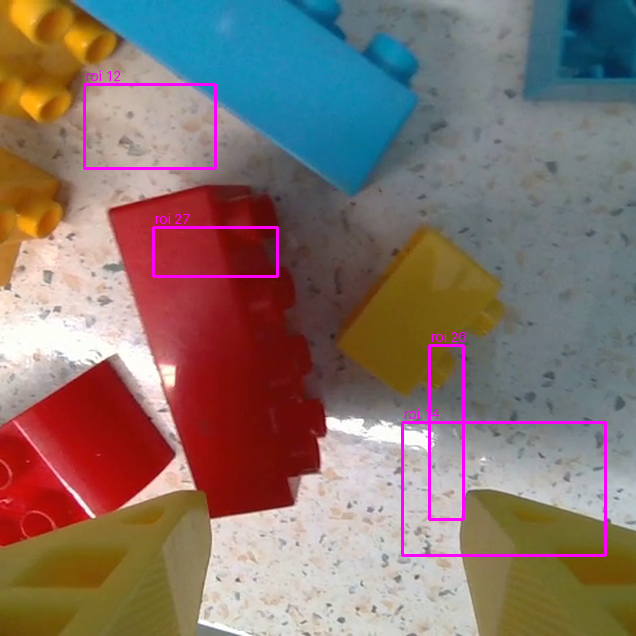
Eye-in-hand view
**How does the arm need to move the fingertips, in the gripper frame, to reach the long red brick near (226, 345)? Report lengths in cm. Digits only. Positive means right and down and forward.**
[-2.0, -2.5, 1.7]

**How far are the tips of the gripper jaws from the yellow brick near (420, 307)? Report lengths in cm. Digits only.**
4.4

